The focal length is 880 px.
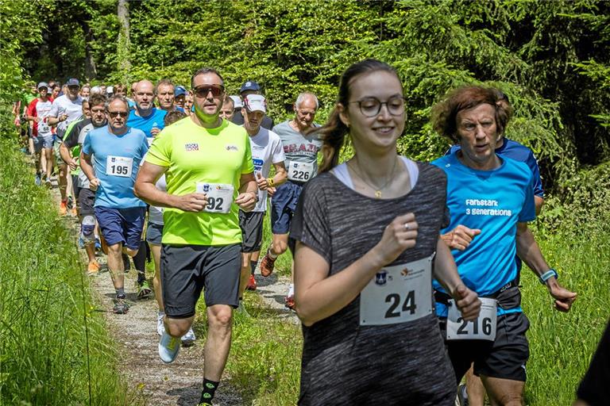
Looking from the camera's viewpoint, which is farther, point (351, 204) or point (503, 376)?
point (503, 376)

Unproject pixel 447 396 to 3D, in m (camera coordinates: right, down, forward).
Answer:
(0.50, 0.68, 3.09)

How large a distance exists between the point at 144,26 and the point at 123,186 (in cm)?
2590

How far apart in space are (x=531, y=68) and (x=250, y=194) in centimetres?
700

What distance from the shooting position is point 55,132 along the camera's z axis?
17.1 m

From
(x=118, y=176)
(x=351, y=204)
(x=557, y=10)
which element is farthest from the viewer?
(x=557, y=10)

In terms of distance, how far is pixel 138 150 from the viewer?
937cm

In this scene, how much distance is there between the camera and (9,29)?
50.4 feet

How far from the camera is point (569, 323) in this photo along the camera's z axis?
631cm

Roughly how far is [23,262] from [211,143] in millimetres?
2069

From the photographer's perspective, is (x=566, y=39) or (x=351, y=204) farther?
(x=566, y=39)

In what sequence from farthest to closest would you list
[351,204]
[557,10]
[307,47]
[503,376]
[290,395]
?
[307,47] → [557,10] → [290,395] → [503,376] → [351,204]

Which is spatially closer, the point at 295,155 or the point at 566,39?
the point at 295,155

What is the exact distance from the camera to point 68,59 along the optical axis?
4981cm

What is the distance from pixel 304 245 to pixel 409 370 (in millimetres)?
573

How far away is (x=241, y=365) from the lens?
658cm

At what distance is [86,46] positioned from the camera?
1715 inches

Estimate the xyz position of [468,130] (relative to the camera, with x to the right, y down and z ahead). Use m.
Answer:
(0.81, -0.36, 4.41)

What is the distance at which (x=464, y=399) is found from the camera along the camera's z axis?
540 centimetres

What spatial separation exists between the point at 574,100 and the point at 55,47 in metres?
42.4

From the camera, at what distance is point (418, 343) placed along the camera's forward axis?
9.91 ft

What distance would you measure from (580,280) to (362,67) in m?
5.07

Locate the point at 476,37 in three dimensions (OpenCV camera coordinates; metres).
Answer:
(2.24, -2.17, 11.57)
